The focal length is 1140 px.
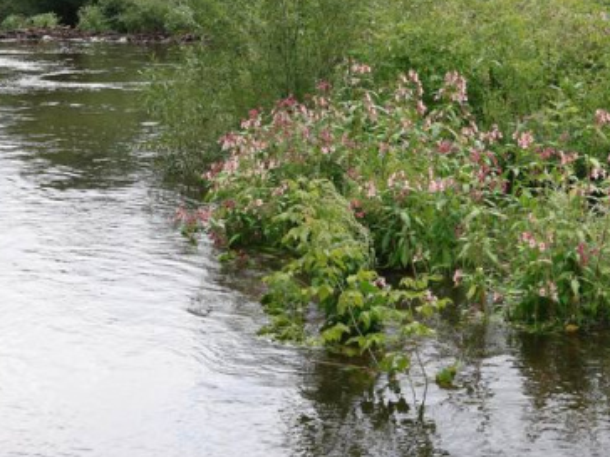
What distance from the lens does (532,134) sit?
894 centimetres

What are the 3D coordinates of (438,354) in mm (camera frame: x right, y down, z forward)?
(815, 761, 7005)

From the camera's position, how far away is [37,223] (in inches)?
449

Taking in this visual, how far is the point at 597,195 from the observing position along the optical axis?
8969 mm

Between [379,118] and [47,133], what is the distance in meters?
9.18

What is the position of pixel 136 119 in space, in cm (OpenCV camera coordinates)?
(-267, -178, 1890)

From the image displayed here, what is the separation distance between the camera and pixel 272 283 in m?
7.06

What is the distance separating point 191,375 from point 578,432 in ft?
7.70

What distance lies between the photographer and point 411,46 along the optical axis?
11.2 m

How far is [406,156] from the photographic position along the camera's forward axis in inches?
346

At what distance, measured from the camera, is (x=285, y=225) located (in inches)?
381

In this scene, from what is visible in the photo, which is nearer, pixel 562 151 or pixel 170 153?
pixel 562 151

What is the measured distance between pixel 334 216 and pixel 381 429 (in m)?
2.30

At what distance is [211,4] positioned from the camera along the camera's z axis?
41.6ft

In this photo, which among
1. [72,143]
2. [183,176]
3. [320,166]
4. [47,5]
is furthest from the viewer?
[47,5]

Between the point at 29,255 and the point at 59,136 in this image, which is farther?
the point at 59,136

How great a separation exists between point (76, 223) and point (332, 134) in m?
3.15

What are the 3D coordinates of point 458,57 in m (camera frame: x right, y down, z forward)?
(1.46, -1.64, 10.80)

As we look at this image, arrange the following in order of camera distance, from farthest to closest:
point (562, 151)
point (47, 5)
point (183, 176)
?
point (47, 5) → point (183, 176) → point (562, 151)

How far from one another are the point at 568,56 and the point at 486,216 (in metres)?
3.35

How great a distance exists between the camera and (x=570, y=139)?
30.2ft

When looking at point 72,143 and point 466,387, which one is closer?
point 466,387

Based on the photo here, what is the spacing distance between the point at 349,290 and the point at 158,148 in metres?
8.62
